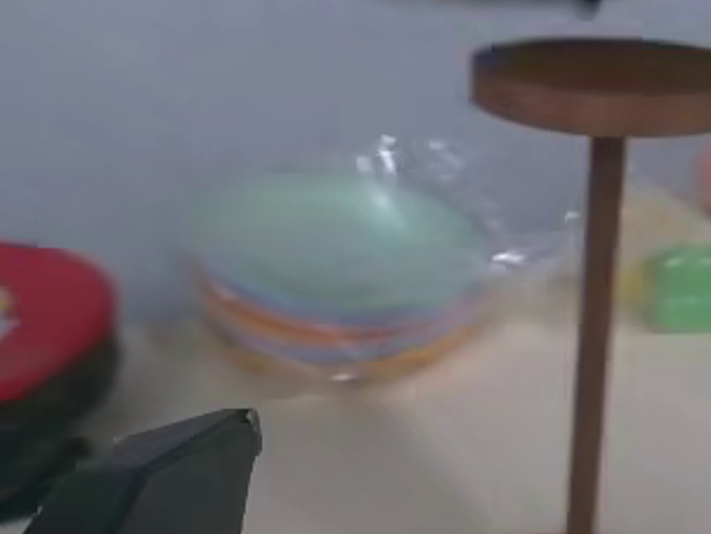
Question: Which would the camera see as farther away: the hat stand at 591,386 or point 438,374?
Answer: Point 438,374

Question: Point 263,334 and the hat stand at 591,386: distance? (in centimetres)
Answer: Roughly 28.3 cm

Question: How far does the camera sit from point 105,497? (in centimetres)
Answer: Roughly 7.4 cm

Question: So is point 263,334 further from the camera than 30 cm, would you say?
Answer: Yes

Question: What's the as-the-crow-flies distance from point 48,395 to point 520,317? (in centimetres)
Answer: Roughly 30.2 cm

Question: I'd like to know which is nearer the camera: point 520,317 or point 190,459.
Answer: Point 190,459

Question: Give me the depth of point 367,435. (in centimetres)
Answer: Roughly 52.6 cm

